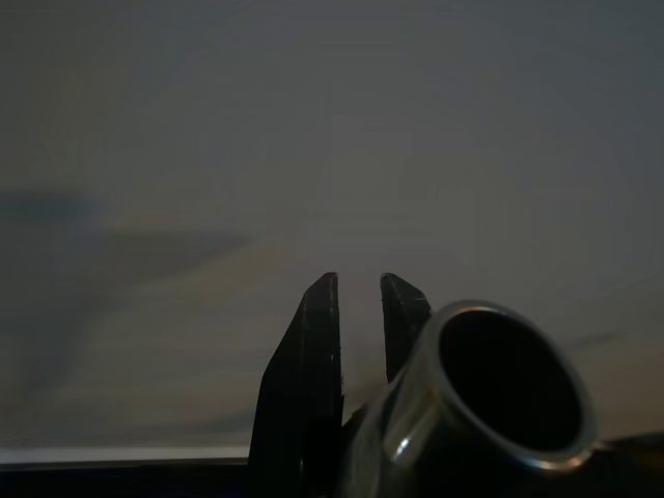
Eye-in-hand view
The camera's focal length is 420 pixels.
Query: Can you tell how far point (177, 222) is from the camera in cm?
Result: It's roughly 17.1 cm from the lens.
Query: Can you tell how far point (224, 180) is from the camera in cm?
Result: It's roughly 15.7 cm from the lens.
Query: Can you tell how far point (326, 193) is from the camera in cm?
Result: It's roughly 16.9 cm from the lens.
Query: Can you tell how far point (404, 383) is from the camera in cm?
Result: It's roughly 6.4 cm from the lens.
